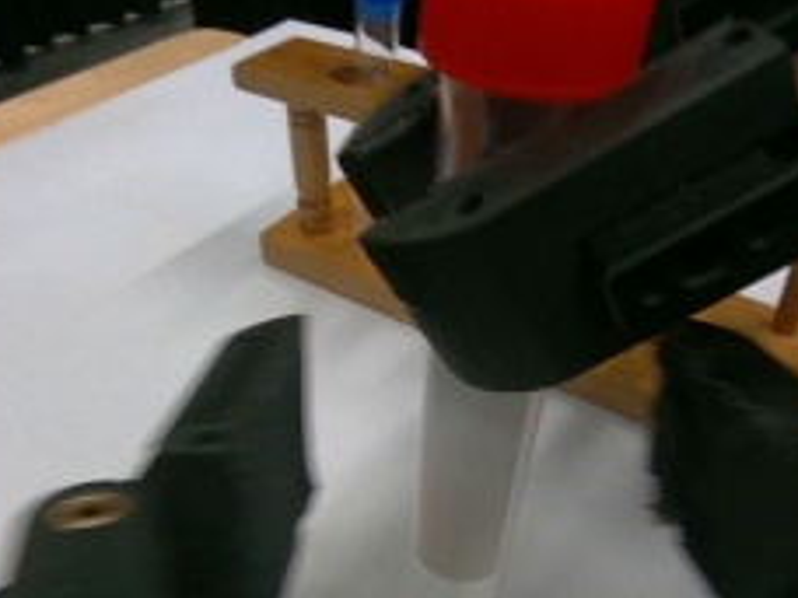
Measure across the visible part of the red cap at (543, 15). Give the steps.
Actual size ≈ 1.7 cm
Opposite edges: (421, 15), (649, 15)
Size in the image = 649 − 421 = 228 px
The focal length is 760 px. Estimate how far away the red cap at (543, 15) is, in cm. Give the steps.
Distance = focal length × actual size / size in the image = 760 × 1.7 / 228 = 5.7 cm
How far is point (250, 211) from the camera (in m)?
0.353
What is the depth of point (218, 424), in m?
0.093
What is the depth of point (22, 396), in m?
0.263
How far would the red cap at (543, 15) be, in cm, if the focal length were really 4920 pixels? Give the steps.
Distance = focal length × actual size / size in the image = 4920 × 1.7 / 228 = 36.7 cm
